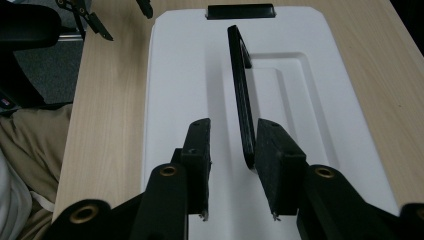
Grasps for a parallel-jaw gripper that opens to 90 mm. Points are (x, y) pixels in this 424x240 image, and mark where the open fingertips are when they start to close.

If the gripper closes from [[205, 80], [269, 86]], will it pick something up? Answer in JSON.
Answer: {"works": true}

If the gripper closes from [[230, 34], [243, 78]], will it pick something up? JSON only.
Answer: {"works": false, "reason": "finger_hits_object"}

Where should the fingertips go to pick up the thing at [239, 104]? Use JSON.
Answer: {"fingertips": [[218, 85], [256, 84]]}

